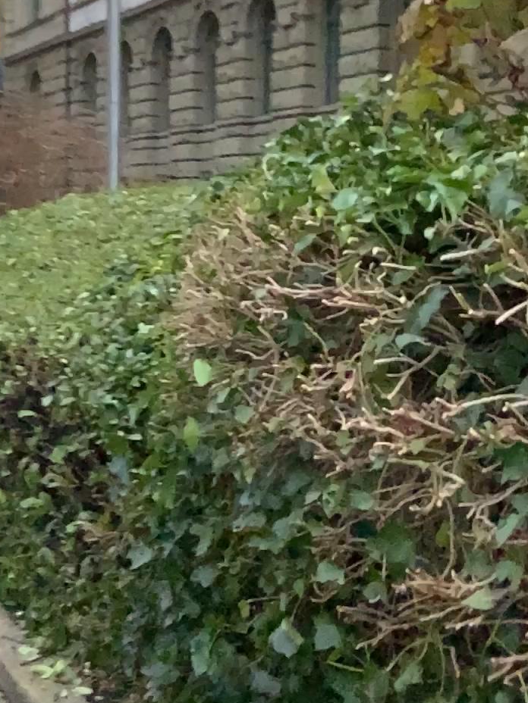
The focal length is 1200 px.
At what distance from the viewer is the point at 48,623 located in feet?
12.5

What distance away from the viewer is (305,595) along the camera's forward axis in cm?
239

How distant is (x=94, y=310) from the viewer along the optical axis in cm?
431

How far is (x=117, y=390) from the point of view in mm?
3795

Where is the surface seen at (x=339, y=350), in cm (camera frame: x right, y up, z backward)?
(16, 0, -263)

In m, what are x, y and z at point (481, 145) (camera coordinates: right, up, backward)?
(0.44, 0.41, -2.41)

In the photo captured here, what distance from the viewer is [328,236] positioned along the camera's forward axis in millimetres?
2658

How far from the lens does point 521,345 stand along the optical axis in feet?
7.01

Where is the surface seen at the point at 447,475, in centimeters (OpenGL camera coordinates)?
(32, -21, -214)

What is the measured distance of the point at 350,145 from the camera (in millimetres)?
2854

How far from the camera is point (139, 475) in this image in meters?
3.07

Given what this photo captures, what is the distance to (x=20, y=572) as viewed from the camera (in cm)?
411
